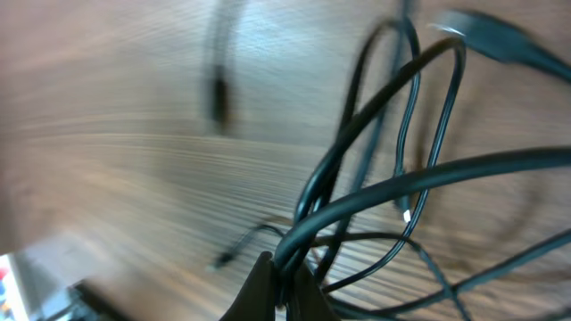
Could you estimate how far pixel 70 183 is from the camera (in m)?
0.43

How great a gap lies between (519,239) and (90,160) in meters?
0.43

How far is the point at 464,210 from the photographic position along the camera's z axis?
0.14 metres

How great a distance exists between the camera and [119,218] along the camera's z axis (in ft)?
1.18

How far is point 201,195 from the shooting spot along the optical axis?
0.25 m

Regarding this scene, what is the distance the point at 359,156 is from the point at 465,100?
56 millimetres

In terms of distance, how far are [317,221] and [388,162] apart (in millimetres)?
92

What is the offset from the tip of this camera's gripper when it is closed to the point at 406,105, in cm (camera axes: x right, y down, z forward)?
(6.0, -6.1, 4.4)

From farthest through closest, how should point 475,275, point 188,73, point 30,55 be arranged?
1. point 30,55
2. point 188,73
3. point 475,275

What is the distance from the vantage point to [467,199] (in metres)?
0.13

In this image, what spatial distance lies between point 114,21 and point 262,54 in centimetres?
17.7

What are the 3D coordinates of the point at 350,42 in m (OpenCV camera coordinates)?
(0.035, -0.060, 0.148)

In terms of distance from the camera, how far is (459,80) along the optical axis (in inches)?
4.87

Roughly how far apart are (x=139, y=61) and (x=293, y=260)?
0.808 feet

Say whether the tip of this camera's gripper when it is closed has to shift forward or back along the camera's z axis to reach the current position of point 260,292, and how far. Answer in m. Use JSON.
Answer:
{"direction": "back", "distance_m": 0.029}

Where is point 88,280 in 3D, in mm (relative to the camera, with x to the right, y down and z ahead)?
(-334, 208, 494)

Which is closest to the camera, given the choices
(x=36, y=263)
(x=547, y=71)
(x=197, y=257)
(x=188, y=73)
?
(x=547, y=71)

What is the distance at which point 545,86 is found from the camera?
0.11m

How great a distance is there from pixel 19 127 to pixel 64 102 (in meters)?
0.24

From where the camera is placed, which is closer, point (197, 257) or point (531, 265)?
point (531, 265)

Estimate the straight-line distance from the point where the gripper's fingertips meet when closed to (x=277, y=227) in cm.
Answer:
11.3

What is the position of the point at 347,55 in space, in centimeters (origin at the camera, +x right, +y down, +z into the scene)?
(3.4, -5.4, 15.0)

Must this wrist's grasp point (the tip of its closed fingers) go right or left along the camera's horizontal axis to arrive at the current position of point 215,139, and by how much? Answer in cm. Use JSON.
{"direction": "left", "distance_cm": 5.1}

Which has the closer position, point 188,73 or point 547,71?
point 547,71

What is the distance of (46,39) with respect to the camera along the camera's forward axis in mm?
361

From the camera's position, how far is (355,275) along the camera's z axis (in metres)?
0.18

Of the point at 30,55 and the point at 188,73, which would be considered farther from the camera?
the point at 30,55
